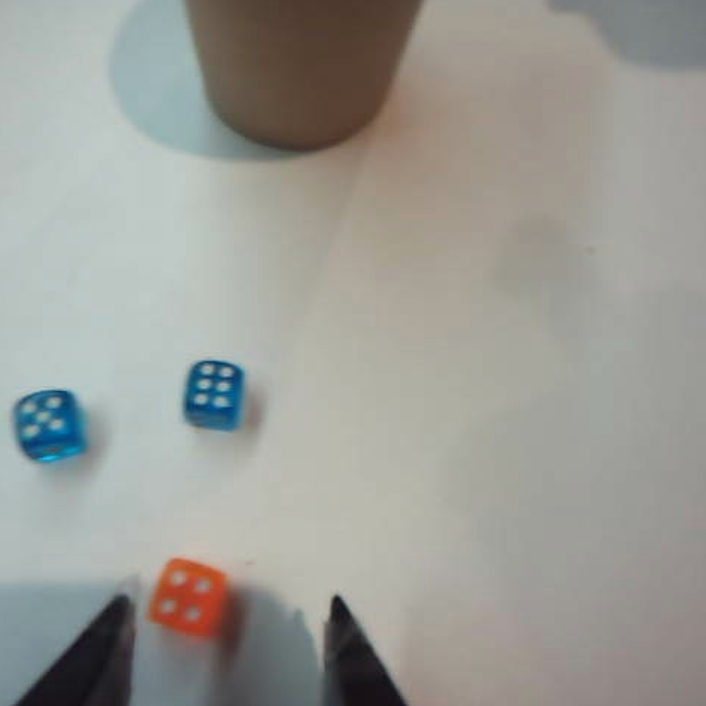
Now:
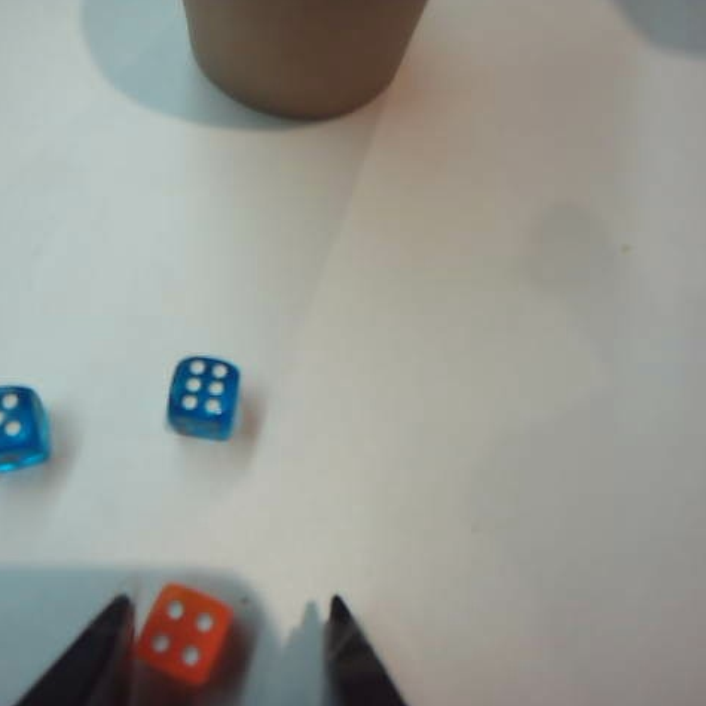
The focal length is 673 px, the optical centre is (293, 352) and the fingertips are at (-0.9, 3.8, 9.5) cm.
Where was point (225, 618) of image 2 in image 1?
[221, 581]
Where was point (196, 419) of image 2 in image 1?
[207, 413]
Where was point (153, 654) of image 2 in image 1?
[160, 615]
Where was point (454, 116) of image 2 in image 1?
[438, 138]
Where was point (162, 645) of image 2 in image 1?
[168, 607]
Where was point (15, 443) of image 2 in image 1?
[58, 437]
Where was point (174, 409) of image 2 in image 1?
[188, 405]
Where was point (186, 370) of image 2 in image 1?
[197, 372]
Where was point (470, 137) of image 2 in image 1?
[453, 157]
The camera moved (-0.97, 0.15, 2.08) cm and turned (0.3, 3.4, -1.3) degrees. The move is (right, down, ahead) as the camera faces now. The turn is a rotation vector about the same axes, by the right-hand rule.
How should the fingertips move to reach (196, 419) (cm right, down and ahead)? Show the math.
In image 1: (207, 413)
Lens distortion: small
Corrected for the turn = (207, 413) rotated by (-0.3, -3.4, 1.3) degrees = (165, 415)
Disparity in x = 165 − 196 = -31 px
Pixels from centre = 165 − 293 = -128 px
Depth = (focal length × move right − pixels from centre × move ahead) ÷ disparity = (673 × (-0.97) − (-128) × 2.08) ÷ (-31) = (-652.81 − (-266.24)) ÷ (-31) = -386.57 ÷ (-31) = 12.5 cm
Right of the camera = (x − centre x) × depth ÷ focal length = (196 − 293) × 12.5 ÷ 673 = -1.8 cm
Down from the camera = (y − centre y) × depth ÷ focal length = (419 − 352) × 12.5 ÷ 673 = 1.2 cm
Offset = (right, down, depth) − fingertips = (-1.8, 1.2, 12.5) − (-0.9, 3.8, 9.5) = (-0.9, -2.6, 3.0) cm
Would closing now pinch that exact spot? no
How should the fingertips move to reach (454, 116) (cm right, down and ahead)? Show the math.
In image 1: (438, 138)
Lens distortion: small
Corrected for the turn = (438, 138) rotated by (-0.3, -3.4, 1.3) degrees = (401, 147)
Disparity in x = 401 − 454 = -53 px
Pixels from centre = 401 − 293 = 108 px
Depth = (focal length × move right − pixels from centre × move ahead) ÷ disparity = (673 × (-0.97) − 108 × 2.08) ÷ (-53) = (-652.81 − 224.64) ÷ (-53) = -877.45 ÷ (-53) = 16.6 cm
Right of the camera = (x − centre x) × depth ÷ focal length = (454 − 293) × 16.6 ÷ 673 = 4.0 cm
Down from the camera = (y − centre y) × depth ÷ focal length = (116 − 352) × 16.6 ÷ 673 = -5.8 cm
Offset = (right, down, depth) − fingertips = (4.0, -5.8, 16.6) − (-0.9, 3.8, 9.5) = (4.9, -9.6, 7.1) cm
Would closing now pinch that exact spot? no
